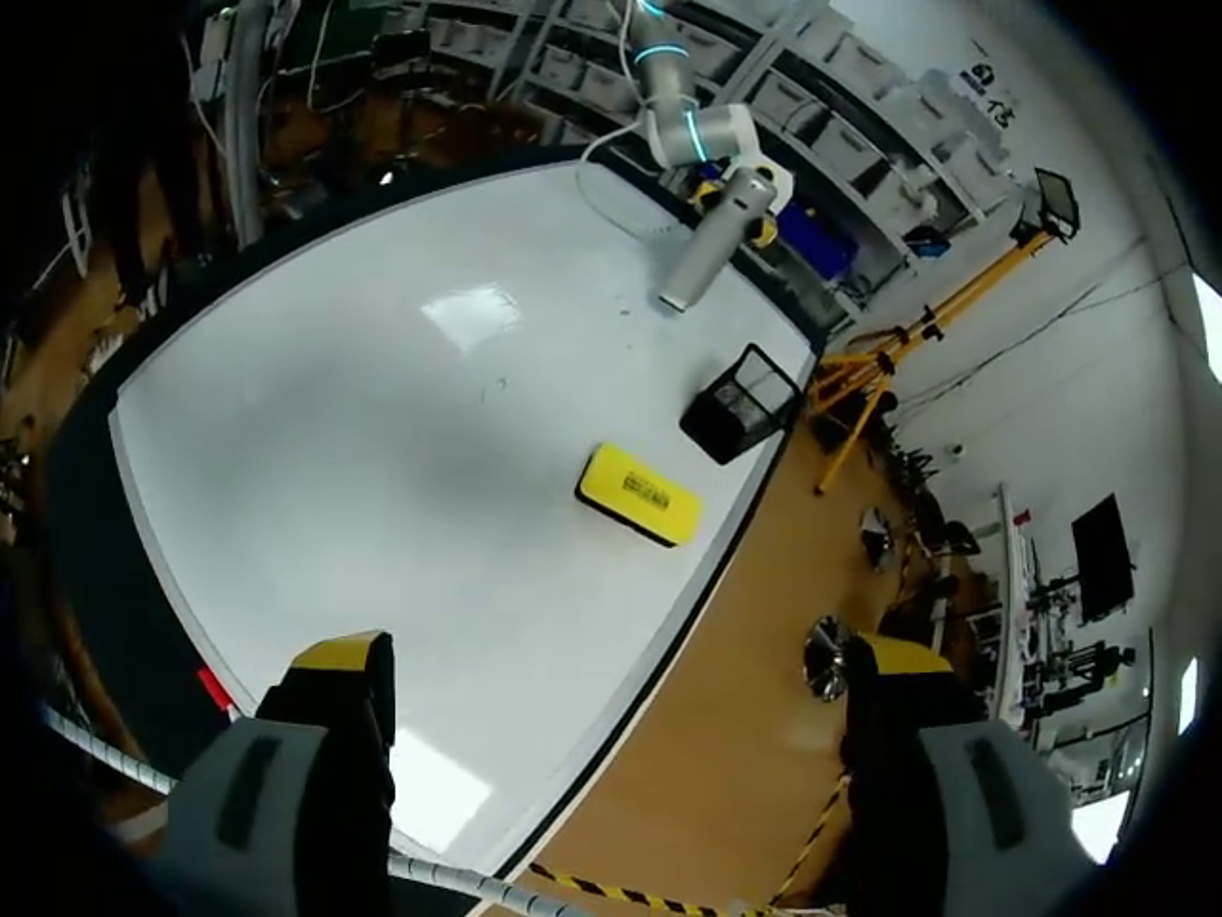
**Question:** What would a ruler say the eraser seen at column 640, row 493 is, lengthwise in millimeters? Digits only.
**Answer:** 117

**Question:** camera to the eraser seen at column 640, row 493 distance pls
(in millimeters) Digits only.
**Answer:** 349

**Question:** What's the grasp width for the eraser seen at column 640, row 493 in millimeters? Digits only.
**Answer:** 54

